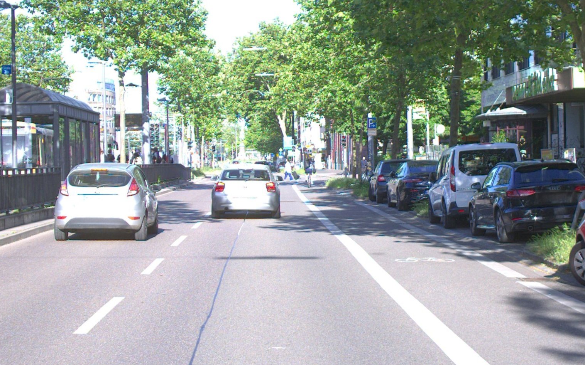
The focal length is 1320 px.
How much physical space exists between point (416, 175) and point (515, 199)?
599 inches

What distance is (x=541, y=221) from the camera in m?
22.4

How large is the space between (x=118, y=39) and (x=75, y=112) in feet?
63.7

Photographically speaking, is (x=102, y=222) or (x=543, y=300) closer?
(x=543, y=300)

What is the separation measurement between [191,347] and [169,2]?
1755 inches

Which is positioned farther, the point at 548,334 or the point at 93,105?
the point at 93,105

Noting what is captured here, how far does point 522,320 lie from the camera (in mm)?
12425

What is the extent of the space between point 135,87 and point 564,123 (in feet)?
77.1

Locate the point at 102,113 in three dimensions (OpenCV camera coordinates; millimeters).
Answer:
(-5731, -2068, 39695)

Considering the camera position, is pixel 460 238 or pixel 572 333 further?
pixel 460 238

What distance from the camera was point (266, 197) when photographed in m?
33.1

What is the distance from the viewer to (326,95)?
7299 centimetres

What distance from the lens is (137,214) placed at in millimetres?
23524

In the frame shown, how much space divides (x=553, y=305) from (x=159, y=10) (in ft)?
140

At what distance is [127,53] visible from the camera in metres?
56.8

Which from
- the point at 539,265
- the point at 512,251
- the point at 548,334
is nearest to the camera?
the point at 548,334

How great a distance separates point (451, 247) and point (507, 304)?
8005 millimetres

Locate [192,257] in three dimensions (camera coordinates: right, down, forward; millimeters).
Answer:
(-1488, 1112, 19671)

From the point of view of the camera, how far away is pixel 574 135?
2195 inches

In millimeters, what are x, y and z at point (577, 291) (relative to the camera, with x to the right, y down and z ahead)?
(3207, 1226, 14909)

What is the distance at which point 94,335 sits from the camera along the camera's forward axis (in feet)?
36.8

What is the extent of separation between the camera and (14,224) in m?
25.5

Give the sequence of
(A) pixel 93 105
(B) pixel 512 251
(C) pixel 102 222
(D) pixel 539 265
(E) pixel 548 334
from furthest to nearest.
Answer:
1. (A) pixel 93 105
2. (C) pixel 102 222
3. (B) pixel 512 251
4. (D) pixel 539 265
5. (E) pixel 548 334
